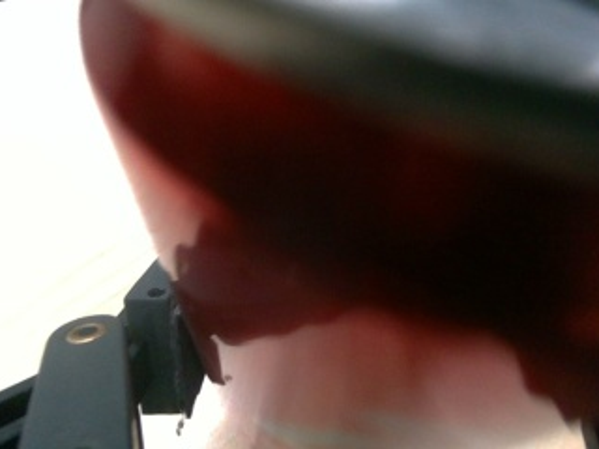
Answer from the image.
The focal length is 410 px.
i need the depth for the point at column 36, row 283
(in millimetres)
approximately 165 mm
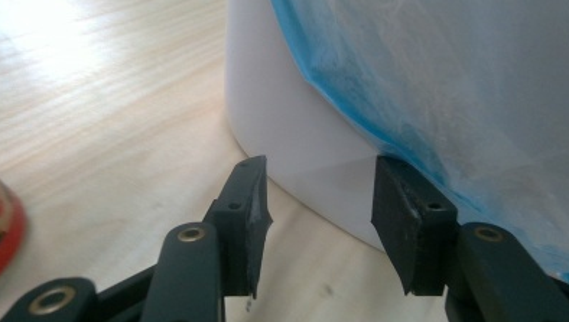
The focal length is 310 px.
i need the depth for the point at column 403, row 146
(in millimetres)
approximately 91 mm
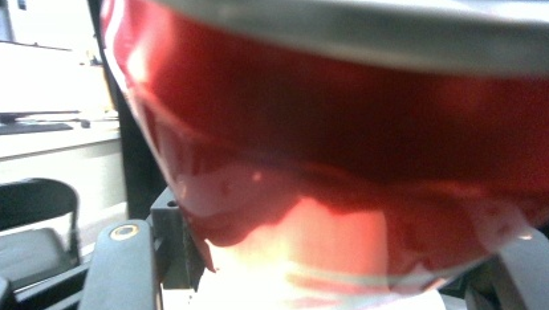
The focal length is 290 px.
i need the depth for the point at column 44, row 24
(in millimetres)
approximately 1752 mm
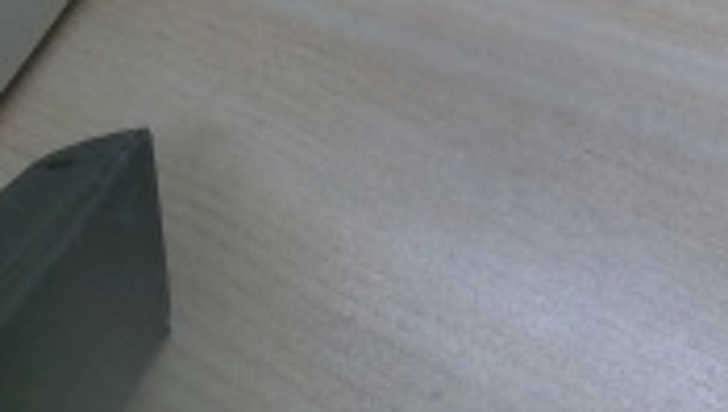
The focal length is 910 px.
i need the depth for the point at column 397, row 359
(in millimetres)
approximately 118 mm
